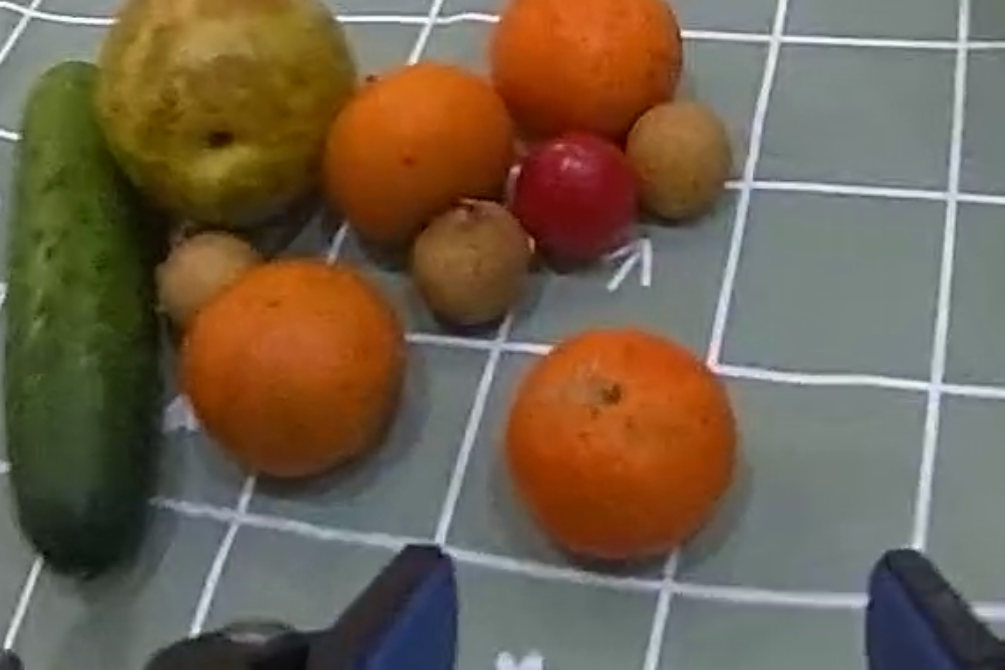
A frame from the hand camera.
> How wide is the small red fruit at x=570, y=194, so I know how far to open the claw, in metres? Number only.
0.026
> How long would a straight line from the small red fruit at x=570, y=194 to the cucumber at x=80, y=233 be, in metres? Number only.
0.114
